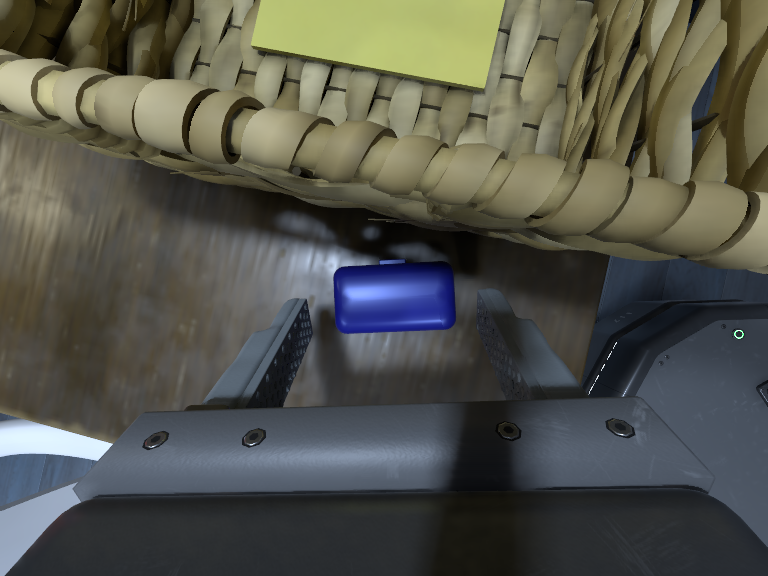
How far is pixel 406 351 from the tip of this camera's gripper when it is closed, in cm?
3.6

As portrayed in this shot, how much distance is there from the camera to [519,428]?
0.218ft

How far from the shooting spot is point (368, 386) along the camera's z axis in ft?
0.625

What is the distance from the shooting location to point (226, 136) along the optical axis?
6.6 centimetres

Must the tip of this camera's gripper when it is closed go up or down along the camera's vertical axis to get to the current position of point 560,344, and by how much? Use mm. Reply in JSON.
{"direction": "down", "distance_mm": 19}

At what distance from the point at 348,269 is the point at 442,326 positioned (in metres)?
0.056

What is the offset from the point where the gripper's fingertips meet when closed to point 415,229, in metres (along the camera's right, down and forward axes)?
(0.014, -0.044, 0.027)

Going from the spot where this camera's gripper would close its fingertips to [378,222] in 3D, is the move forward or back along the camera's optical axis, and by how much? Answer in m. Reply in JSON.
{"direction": "forward", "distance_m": 0.028}

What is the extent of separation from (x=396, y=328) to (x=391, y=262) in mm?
34

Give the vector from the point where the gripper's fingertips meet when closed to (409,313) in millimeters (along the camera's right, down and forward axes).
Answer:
(9, 1, 8)

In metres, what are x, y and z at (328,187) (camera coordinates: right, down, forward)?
(-0.018, -0.033, 0.113)

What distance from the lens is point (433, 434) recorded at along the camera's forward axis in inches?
2.63

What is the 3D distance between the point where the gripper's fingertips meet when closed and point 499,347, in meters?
0.056

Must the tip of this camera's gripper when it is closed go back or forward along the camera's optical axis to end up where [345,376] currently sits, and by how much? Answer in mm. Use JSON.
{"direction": "forward", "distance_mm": 28}

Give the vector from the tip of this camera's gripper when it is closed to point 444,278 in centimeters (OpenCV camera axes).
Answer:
(2.6, -1.6, 0.7)

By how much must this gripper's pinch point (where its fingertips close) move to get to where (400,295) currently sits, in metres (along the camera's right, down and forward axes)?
(0.004, -0.008, 0.008)

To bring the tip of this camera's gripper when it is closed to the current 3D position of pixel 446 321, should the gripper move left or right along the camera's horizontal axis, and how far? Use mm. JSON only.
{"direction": "right", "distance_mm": 27}

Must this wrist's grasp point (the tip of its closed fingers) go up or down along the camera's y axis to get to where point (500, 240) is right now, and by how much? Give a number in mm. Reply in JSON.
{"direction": "up", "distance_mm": 37}

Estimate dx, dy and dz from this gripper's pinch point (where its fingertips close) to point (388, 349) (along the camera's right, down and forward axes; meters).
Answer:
(-0.001, 0.023, 0.027)

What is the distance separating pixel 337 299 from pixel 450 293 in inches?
2.24
